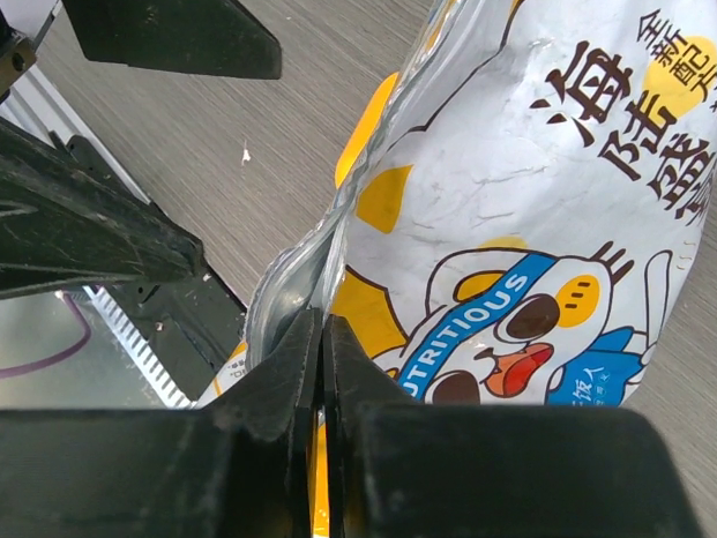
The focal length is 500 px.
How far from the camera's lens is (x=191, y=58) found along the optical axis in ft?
0.57

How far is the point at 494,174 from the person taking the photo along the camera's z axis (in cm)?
15.2

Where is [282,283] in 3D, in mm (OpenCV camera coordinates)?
(-21, 4, 136)

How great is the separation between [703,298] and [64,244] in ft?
1.18

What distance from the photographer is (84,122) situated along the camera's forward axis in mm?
528

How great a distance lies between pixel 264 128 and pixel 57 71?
296 mm

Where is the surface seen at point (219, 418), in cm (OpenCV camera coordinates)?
(-1.0, 1.1, 3.5)

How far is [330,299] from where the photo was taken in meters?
0.13

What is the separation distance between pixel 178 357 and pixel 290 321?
37.2cm

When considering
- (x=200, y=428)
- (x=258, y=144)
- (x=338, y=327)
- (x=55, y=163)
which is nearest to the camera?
(x=200, y=428)

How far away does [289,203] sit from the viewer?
17.15 inches

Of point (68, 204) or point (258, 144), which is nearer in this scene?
point (68, 204)

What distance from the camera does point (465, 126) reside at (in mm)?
145

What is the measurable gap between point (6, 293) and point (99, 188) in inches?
1.53

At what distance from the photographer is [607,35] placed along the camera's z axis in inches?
5.53

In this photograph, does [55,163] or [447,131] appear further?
[447,131]

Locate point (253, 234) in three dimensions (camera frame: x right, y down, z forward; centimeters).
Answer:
(-9.6, -3.1, 44.7)

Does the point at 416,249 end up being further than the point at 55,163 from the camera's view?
Yes

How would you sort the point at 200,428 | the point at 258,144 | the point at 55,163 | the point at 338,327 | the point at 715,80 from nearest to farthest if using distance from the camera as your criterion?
1. the point at 200,428
2. the point at 55,163
3. the point at 338,327
4. the point at 715,80
5. the point at 258,144

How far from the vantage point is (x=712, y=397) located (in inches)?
12.76

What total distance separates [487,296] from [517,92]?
73mm

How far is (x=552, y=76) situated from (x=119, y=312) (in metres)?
0.47

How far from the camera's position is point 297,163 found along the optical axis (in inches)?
17.07
